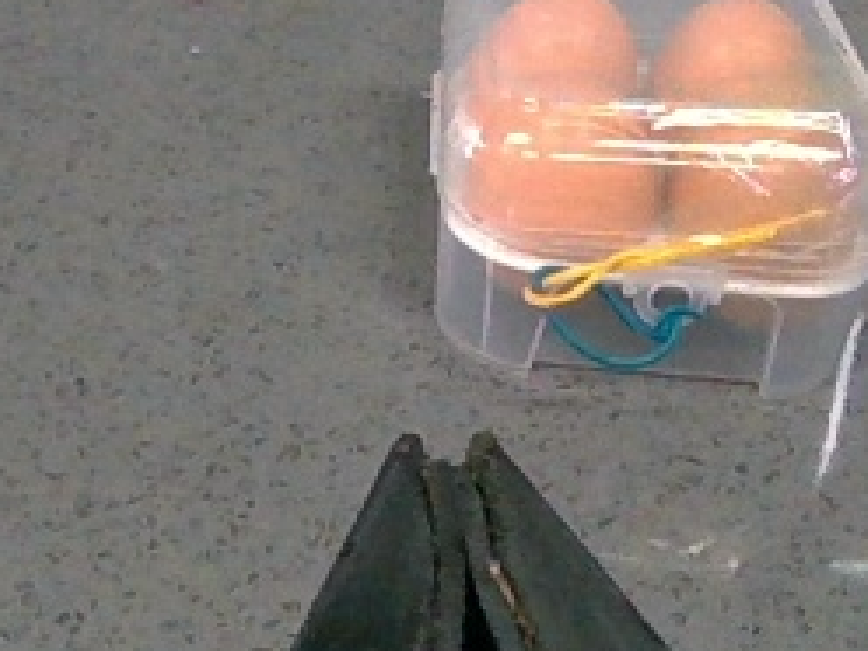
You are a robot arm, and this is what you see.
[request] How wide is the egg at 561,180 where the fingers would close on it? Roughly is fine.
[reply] 4 cm
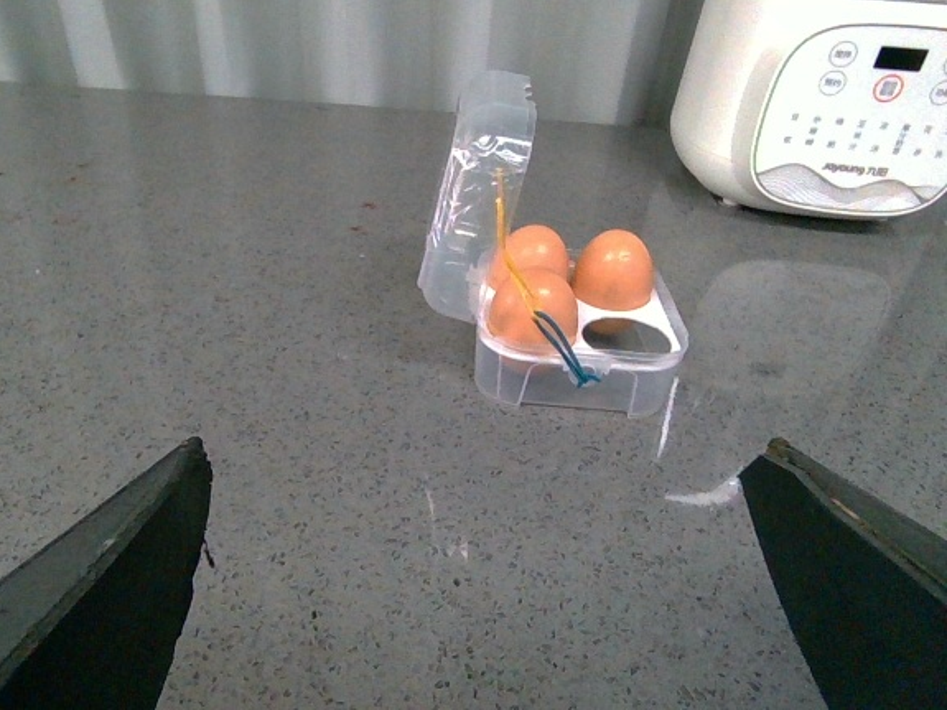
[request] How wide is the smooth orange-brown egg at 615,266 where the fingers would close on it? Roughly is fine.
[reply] 4 cm
